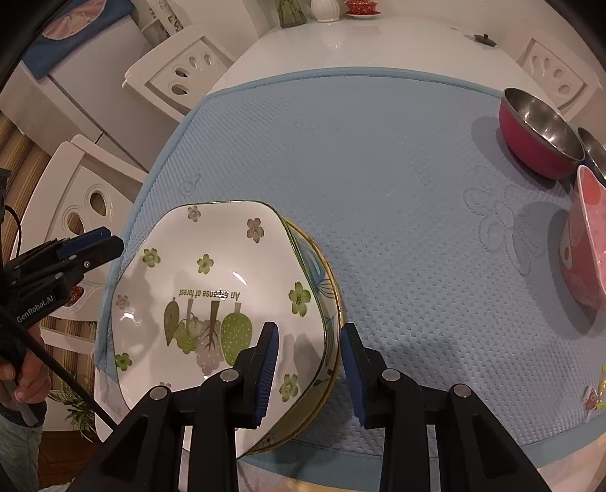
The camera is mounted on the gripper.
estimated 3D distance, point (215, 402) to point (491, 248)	21.4 cm
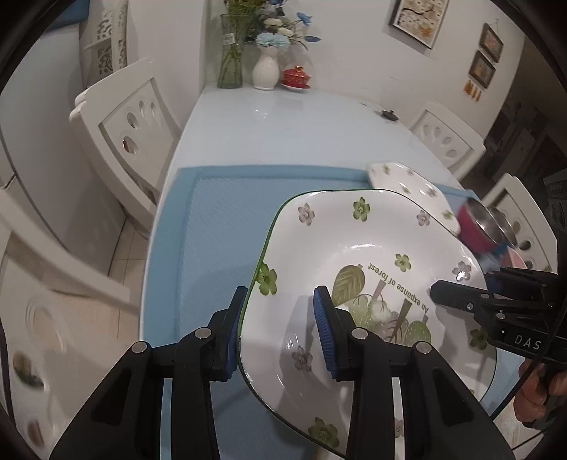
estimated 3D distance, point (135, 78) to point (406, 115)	106.0 cm
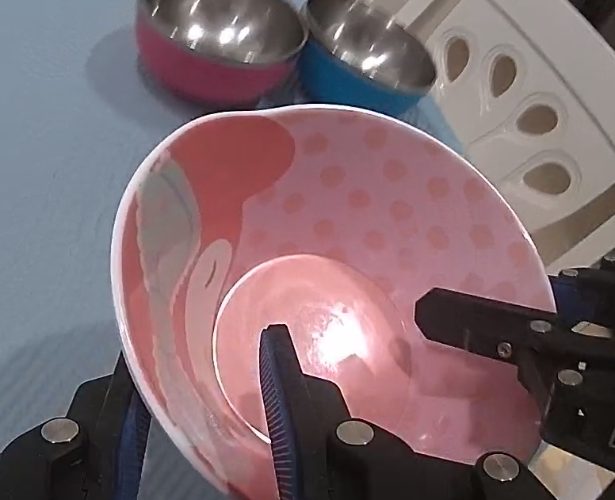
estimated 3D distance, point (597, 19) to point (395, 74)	497.7 cm
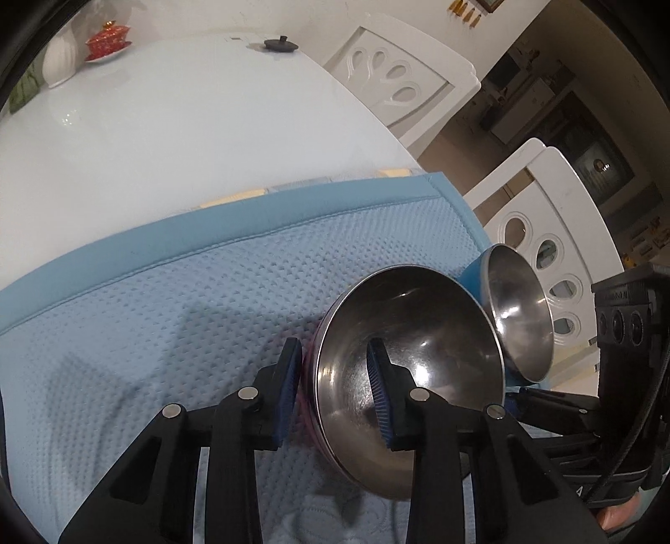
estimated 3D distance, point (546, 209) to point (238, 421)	41.5 cm
